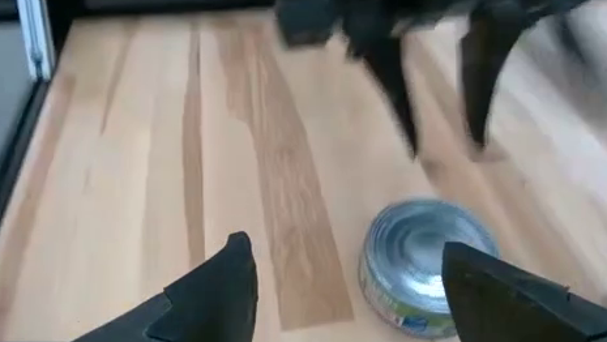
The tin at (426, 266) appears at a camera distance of 0.25 metres.
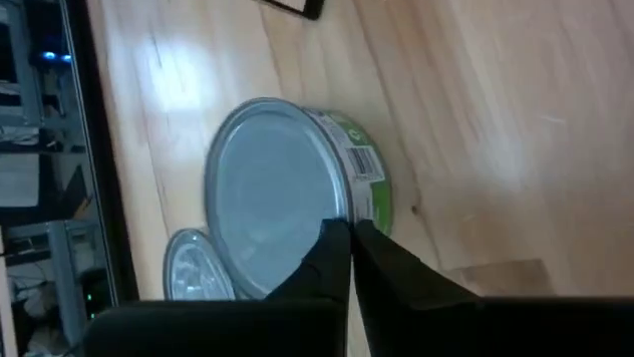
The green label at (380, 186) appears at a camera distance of 0.13 metres.
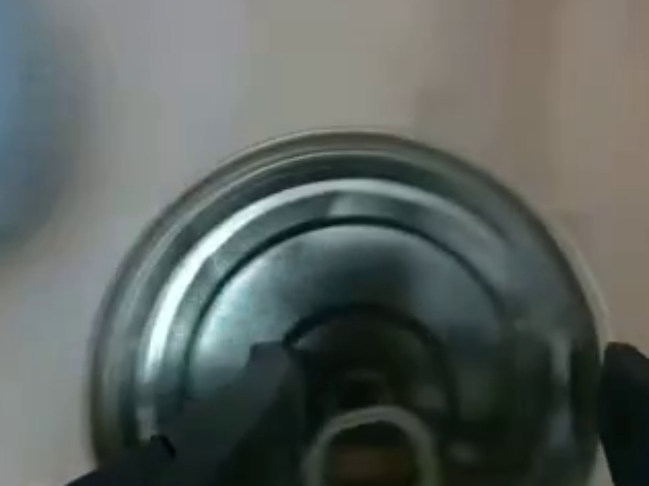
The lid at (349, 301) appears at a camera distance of 0.13 metres.
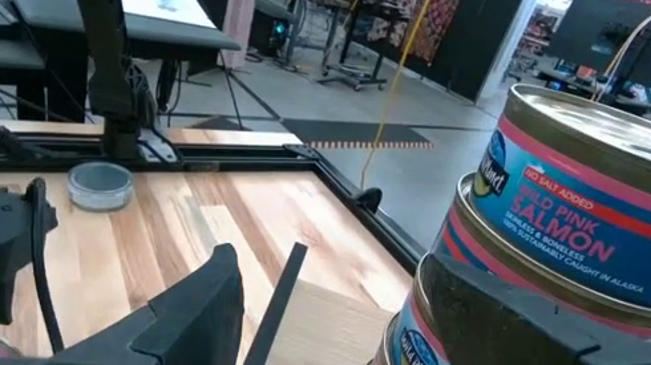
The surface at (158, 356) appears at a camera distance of 0.06 metres.
